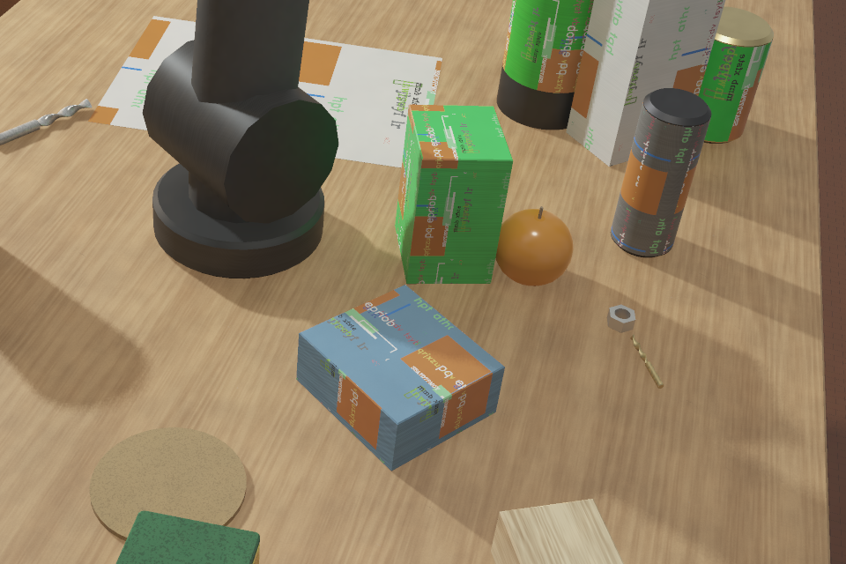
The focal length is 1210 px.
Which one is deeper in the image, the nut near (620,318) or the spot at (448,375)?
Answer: Of the spot at (448,375) and the nut near (620,318), the more distant from the viewpoint is the nut near (620,318).
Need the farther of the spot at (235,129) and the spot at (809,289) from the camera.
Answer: Seen from the camera, of the spot at (235,129) and the spot at (809,289) the further one is the spot at (809,289).
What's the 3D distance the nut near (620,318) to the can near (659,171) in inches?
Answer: The direct distance between the nut near (620,318) and the can near (659,171) works out to 5 inches.
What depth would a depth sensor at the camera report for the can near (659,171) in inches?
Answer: The distance from the camera to the can near (659,171) is 37 inches.
